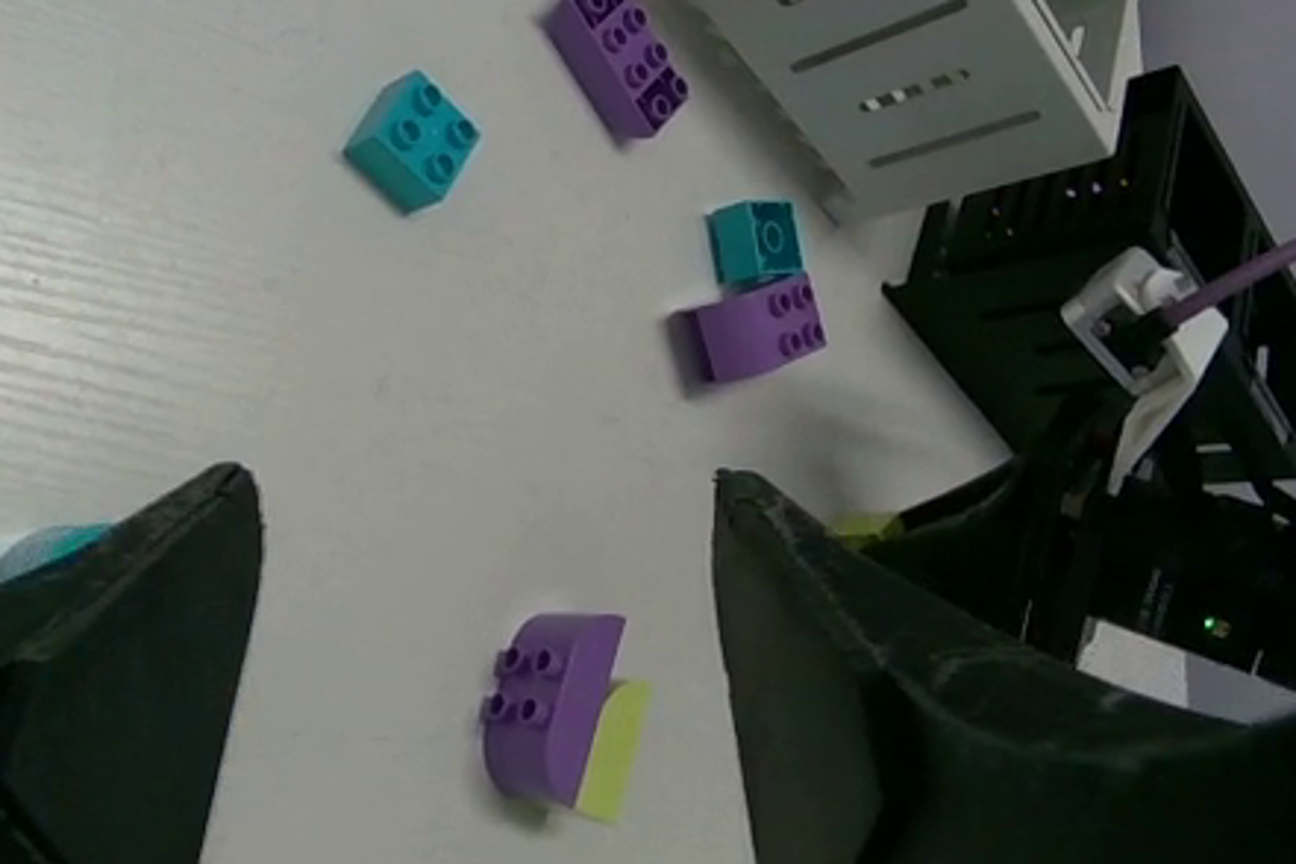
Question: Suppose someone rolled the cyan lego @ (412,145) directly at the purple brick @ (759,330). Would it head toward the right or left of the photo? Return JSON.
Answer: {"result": "right"}

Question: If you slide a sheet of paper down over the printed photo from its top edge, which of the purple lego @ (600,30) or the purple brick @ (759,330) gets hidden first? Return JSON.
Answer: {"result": "the purple lego"}

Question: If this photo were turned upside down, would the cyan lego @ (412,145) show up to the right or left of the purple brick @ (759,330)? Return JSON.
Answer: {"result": "right"}

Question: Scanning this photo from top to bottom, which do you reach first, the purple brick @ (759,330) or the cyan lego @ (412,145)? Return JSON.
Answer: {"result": "the cyan lego"}

